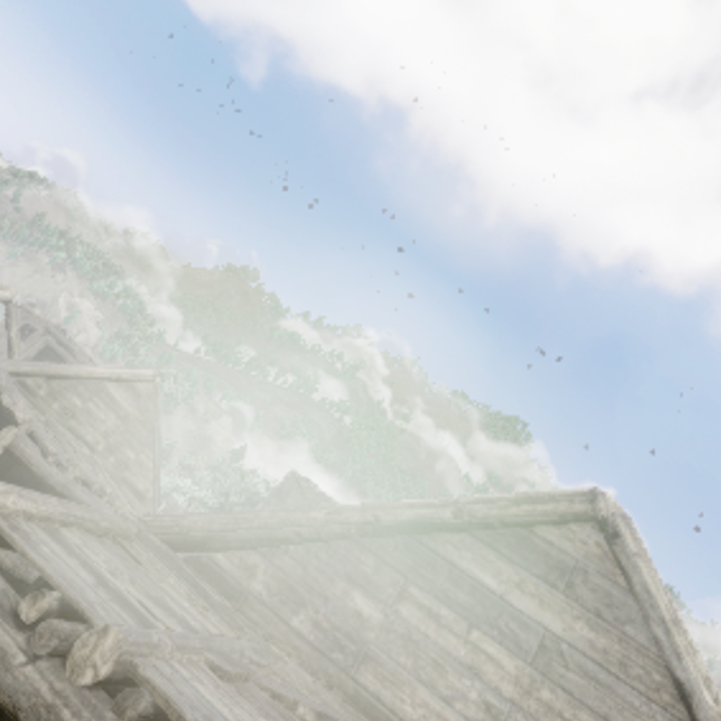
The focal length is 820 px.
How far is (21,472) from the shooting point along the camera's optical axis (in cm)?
2459

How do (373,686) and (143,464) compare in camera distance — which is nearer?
(373,686)

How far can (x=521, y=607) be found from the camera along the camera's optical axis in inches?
321

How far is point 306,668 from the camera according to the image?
853 cm

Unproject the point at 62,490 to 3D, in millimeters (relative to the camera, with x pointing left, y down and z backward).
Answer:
(7787, 3304, -23102)

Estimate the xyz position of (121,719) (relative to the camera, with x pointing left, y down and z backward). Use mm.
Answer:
(1633, 2469, -6247)

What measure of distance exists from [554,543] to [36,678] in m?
4.70

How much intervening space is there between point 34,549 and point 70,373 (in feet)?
60.0

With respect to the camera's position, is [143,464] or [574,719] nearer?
[574,719]

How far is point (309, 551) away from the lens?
30.1 feet

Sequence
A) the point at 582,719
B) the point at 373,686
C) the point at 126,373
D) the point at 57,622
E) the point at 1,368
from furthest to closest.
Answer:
1. the point at 126,373
2. the point at 1,368
3. the point at 373,686
4. the point at 582,719
5. the point at 57,622

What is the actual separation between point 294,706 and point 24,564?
17.5 m

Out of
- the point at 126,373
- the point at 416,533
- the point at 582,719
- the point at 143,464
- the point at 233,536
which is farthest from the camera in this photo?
the point at 143,464

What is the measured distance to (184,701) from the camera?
6.30 metres

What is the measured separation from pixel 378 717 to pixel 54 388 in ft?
62.8

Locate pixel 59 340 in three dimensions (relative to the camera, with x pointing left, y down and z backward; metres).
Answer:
(16.33, -1.38, -46.90)

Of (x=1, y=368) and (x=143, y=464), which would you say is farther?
(x=143, y=464)

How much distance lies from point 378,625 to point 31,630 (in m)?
3.19

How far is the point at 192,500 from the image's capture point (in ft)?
154

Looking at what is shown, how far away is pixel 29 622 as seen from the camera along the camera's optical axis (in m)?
6.86

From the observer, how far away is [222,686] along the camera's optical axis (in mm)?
7047

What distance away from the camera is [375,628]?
8.51 meters

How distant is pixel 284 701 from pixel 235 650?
0.66m
